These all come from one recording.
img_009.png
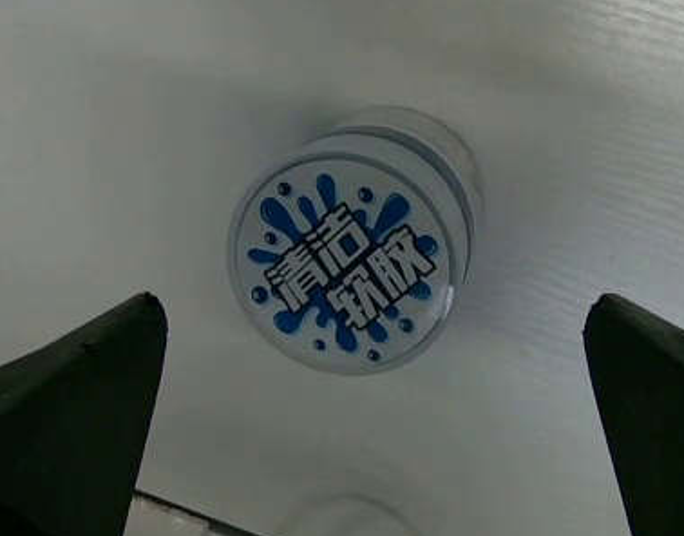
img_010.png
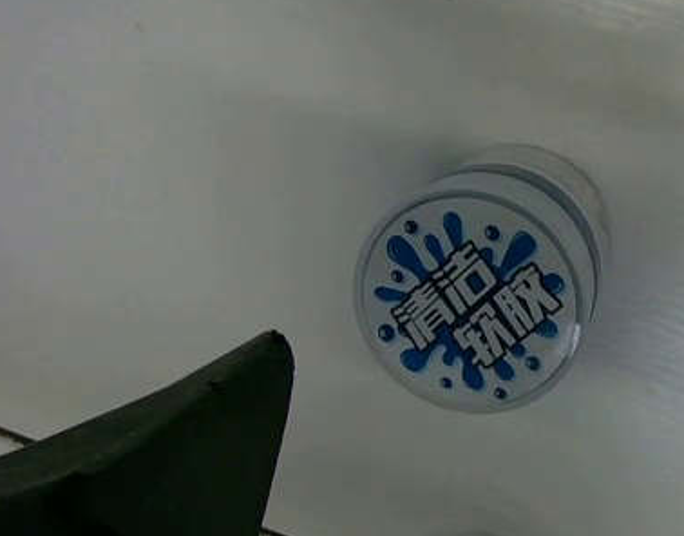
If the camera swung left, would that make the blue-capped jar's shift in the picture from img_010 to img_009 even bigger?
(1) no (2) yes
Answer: (1) no
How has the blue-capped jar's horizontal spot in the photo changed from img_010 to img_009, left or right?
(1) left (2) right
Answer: (1) left
